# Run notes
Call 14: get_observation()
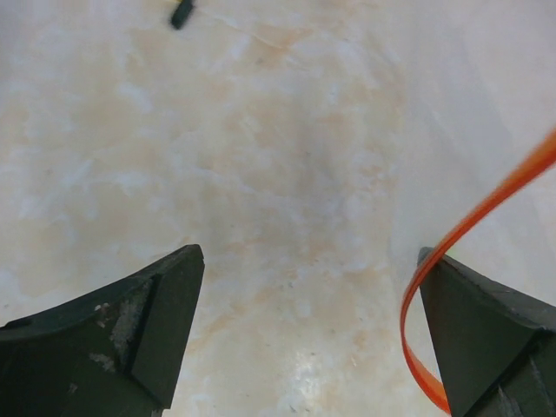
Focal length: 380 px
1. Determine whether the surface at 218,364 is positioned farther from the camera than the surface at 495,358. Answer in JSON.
{"result": true}
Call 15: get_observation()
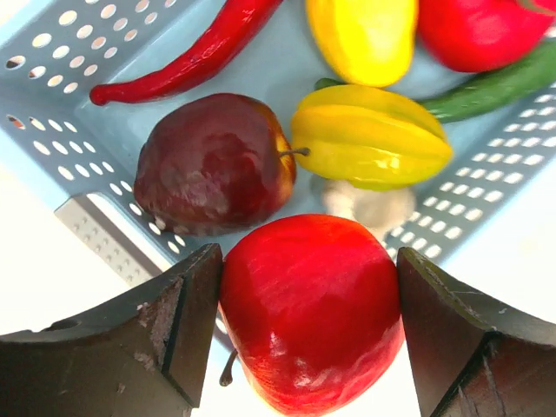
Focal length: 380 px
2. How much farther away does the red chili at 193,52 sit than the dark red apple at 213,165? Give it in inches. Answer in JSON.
{"result_in": 1.4}
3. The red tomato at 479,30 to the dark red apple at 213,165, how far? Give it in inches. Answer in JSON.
{"result_in": 6.2}
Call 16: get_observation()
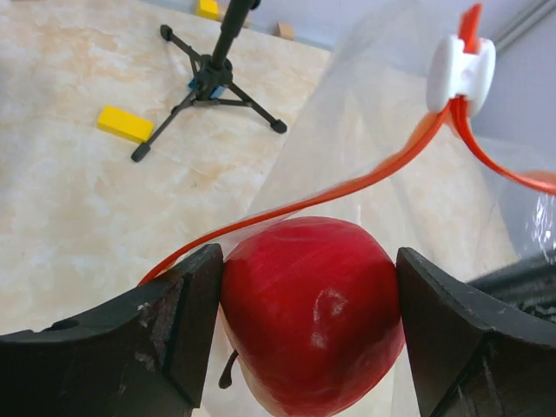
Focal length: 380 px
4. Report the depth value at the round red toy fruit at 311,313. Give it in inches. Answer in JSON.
{"result_in": 4.7}
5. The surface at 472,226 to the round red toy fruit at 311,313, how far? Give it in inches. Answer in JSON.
{"result_in": 22.9}
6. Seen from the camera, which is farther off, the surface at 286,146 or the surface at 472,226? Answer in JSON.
{"result": "surface at 472,226"}
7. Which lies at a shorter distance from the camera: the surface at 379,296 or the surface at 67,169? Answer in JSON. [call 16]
{"result": "surface at 379,296"}
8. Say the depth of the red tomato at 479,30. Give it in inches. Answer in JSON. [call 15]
{"result_in": 7.5}
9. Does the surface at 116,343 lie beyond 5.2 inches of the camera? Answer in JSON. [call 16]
{"result": false}
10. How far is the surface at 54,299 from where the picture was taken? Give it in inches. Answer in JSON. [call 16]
{"result_in": 12.8}
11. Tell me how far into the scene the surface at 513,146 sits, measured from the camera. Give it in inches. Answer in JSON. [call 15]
{"result_in": 8.4}
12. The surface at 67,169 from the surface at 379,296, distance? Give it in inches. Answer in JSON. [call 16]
{"result_in": 13.7}
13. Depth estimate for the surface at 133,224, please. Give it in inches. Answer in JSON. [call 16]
{"result_in": 14.8}
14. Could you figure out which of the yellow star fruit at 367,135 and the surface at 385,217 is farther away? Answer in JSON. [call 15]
{"result": "surface at 385,217"}
